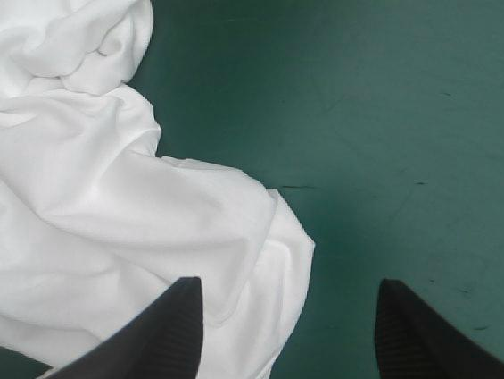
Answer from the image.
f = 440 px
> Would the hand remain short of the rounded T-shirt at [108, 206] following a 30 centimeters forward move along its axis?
nope
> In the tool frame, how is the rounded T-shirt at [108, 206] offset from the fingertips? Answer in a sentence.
It's 10.6 centimeters left, 2.6 centimeters down and 13.9 centimeters forward in the gripper's frame.
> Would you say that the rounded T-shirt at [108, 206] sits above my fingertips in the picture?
Yep.
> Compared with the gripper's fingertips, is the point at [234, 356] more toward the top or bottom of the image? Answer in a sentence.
The point at [234, 356] is closer to the bottom edge than the gripper's fingertips.
